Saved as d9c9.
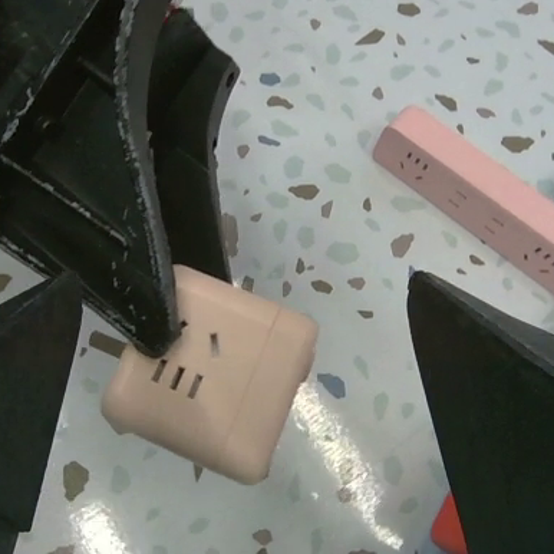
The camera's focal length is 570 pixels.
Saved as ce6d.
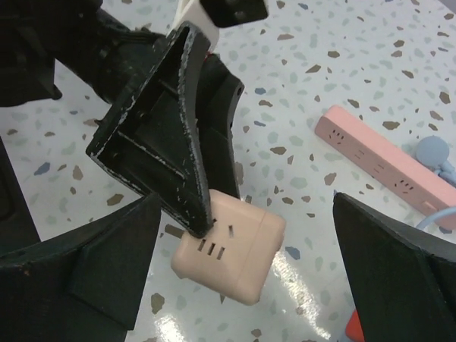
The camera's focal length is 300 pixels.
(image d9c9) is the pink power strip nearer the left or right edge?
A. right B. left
A.
